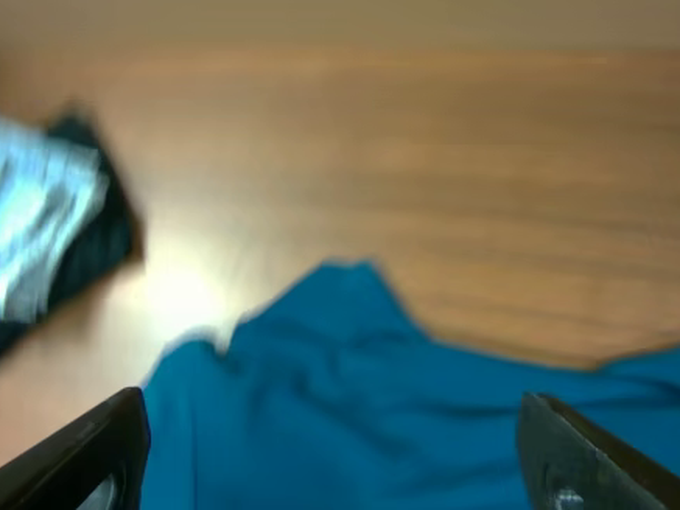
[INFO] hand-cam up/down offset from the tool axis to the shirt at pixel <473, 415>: Down: 28 centimetres.
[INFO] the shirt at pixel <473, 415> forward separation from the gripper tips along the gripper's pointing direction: 28 centimetres.
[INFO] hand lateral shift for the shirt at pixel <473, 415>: Right: 12 centimetres.
